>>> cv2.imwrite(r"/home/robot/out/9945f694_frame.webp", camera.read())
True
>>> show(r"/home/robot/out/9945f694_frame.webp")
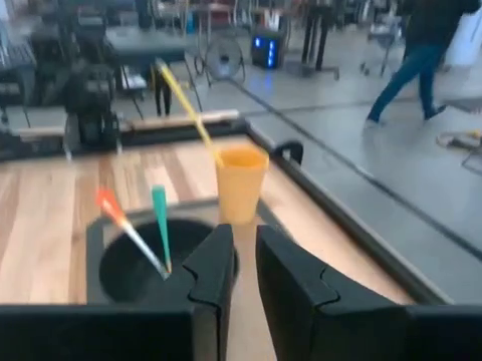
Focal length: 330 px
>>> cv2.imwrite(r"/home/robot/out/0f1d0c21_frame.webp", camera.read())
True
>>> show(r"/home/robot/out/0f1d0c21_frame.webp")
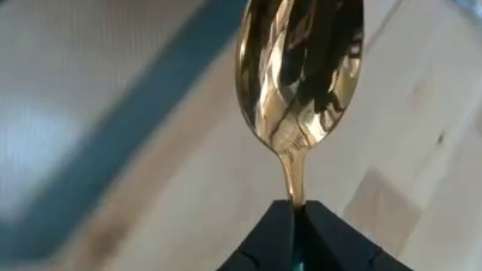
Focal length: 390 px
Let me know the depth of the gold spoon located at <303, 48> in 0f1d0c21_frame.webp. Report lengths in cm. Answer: 10 cm
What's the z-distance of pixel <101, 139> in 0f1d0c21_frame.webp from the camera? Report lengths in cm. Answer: 19 cm
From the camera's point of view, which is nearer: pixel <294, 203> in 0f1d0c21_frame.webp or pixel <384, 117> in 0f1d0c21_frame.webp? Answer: Pixel <294, 203> in 0f1d0c21_frame.webp
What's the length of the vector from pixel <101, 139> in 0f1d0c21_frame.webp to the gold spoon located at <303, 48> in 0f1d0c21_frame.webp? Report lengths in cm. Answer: 13 cm
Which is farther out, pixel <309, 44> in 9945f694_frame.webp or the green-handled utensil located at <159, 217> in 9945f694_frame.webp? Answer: Pixel <309, 44> in 9945f694_frame.webp
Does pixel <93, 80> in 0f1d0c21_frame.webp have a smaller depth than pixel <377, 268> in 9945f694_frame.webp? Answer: Yep
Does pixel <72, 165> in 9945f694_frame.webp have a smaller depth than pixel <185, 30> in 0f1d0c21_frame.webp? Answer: Nope
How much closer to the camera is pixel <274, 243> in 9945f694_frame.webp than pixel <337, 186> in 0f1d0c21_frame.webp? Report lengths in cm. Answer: 14 cm
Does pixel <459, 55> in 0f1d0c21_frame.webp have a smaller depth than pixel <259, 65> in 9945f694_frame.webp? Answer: Yep
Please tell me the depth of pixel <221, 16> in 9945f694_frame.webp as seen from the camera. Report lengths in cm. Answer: 505 cm
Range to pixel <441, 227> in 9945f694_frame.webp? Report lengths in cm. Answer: 197 cm
